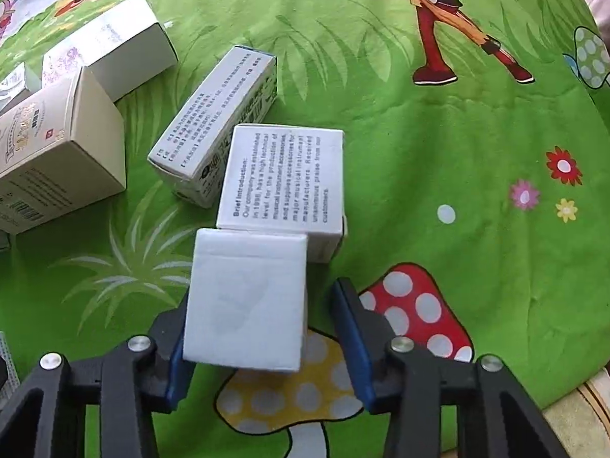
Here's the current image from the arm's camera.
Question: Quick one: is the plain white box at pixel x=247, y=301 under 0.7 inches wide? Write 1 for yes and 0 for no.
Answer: 0

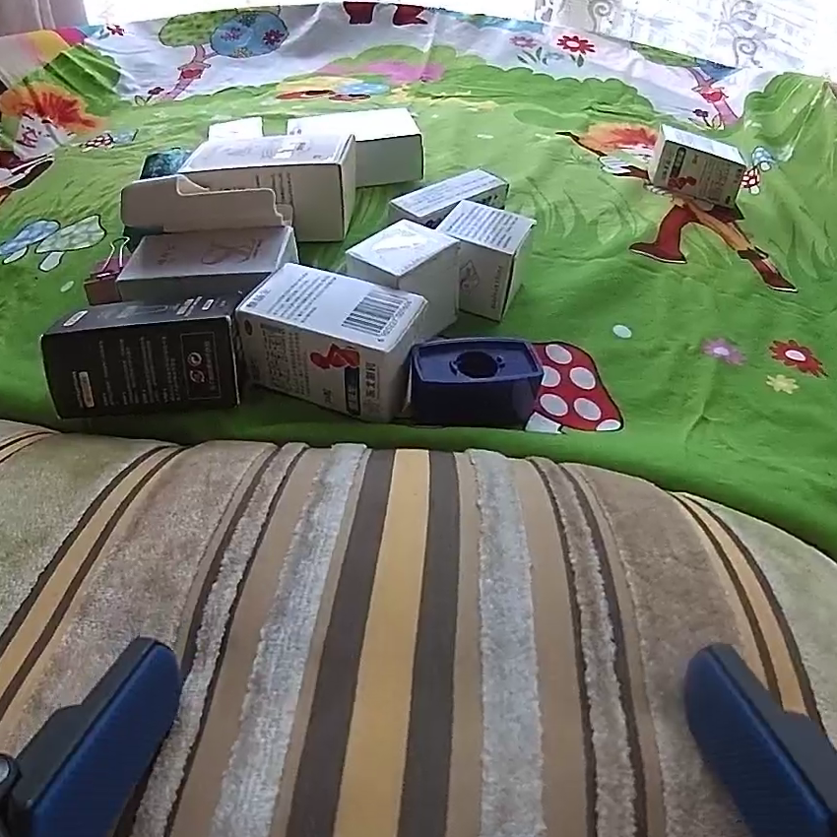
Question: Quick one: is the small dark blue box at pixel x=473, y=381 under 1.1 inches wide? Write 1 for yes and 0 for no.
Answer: 0

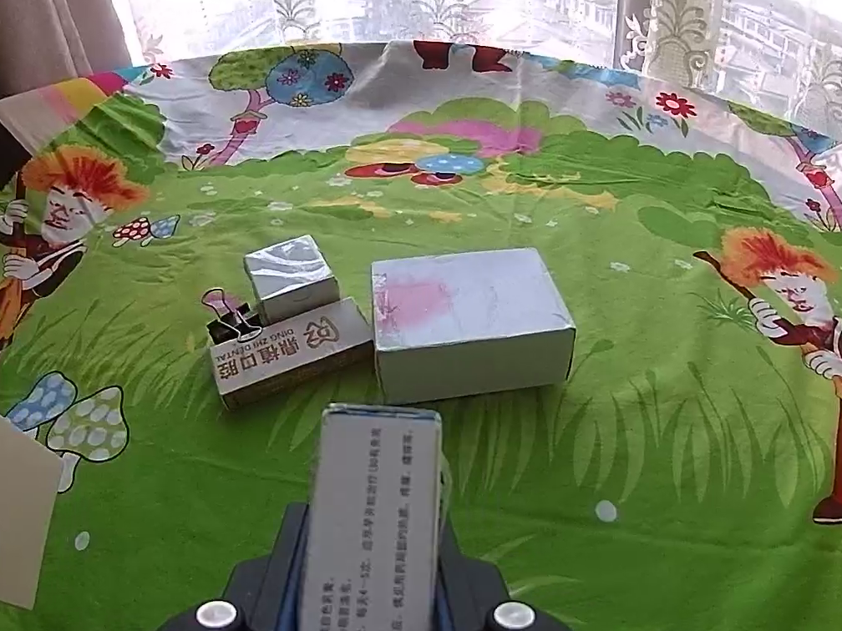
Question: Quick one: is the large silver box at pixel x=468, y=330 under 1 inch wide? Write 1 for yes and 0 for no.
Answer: 0

